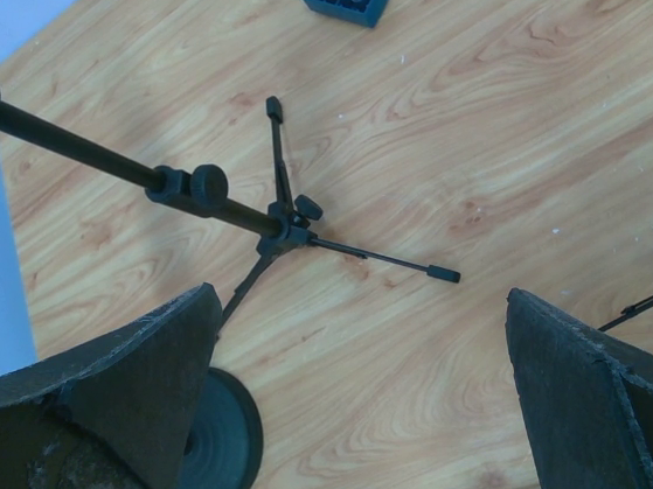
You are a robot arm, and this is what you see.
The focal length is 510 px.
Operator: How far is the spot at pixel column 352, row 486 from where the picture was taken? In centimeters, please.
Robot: 34.3 cm.
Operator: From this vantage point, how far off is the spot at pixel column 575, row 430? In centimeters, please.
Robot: 9.8 cm.
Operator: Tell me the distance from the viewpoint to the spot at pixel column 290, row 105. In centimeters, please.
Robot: 42.1 cm.
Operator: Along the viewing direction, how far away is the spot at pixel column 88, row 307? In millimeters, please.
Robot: 477 mm.
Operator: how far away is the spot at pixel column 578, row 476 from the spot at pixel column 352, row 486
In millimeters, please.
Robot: 275 mm.
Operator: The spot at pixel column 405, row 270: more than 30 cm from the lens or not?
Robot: Yep.
